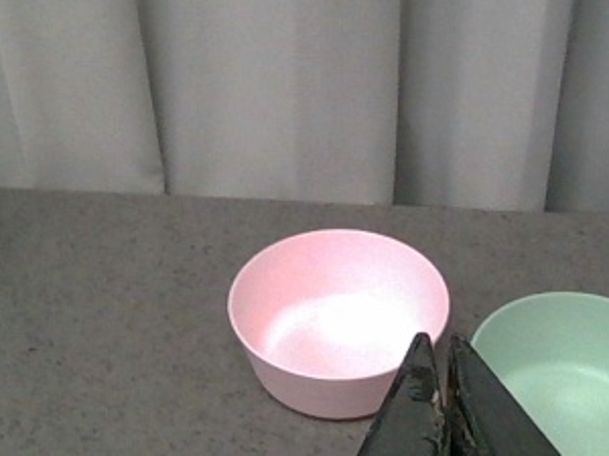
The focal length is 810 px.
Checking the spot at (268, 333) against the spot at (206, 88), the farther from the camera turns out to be the spot at (206, 88).
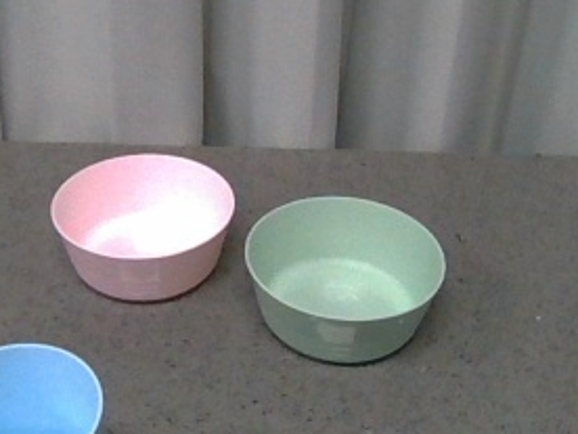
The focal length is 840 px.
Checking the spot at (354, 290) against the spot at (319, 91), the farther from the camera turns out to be the spot at (319, 91).
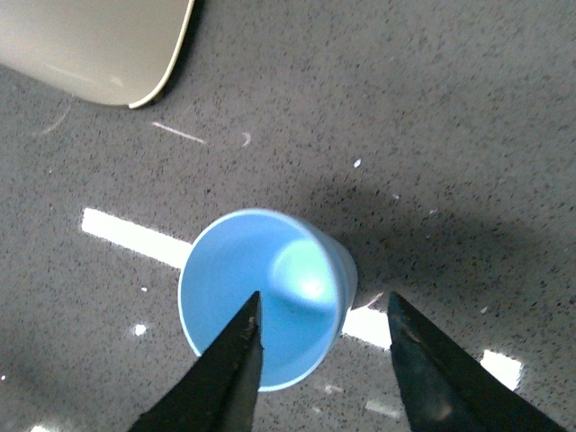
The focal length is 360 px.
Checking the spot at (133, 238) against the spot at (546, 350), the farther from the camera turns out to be the spot at (133, 238).
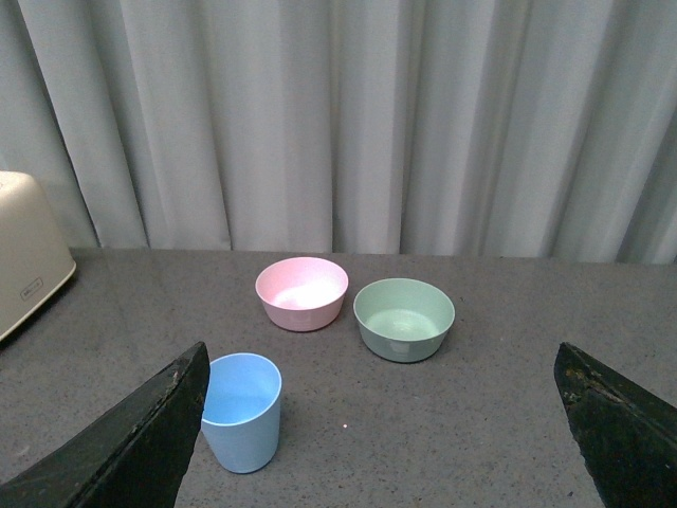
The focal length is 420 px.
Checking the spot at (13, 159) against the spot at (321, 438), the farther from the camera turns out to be the spot at (13, 159).
